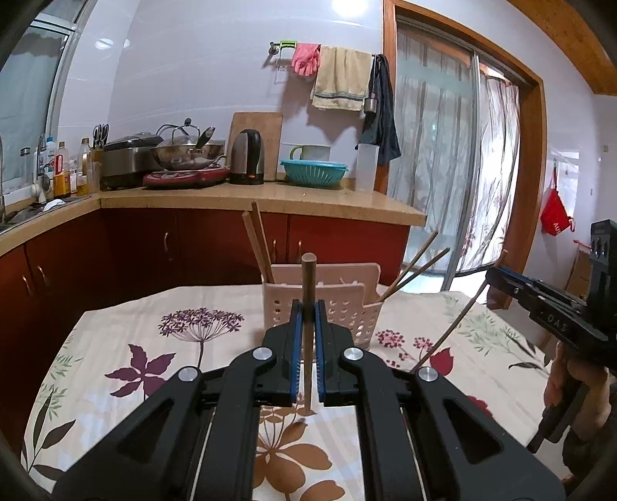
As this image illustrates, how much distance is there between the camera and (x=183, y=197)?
0.627 metres

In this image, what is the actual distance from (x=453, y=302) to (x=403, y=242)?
0.816 ft

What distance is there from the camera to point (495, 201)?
4.628ft

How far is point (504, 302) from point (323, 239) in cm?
197.7

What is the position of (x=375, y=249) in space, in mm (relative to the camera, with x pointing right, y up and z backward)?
(207, 2, -714)

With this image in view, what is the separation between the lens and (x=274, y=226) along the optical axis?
2.229ft

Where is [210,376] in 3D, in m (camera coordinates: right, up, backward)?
(-0.032, -0.042, -0.066)

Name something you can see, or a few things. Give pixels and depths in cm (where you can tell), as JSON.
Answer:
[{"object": "pink perforated utensil holder", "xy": [340, 301], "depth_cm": 32.0}, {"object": "kitchen counter", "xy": [251, 196]}, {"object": "table", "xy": [116, 347], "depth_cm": 29.1}]

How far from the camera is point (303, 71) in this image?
87.3cm

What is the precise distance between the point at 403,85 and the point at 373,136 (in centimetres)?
62.1

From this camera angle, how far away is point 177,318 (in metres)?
0.413

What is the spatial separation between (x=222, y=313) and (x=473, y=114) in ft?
6.101

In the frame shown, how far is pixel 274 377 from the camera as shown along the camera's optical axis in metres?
0.068

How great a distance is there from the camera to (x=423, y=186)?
1.390 m

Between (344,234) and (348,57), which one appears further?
(348,57)

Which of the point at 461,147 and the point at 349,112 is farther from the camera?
the point at 461,147

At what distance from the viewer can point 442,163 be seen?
1332 millimetres

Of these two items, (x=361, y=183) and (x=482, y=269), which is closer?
(x=361, y=183)
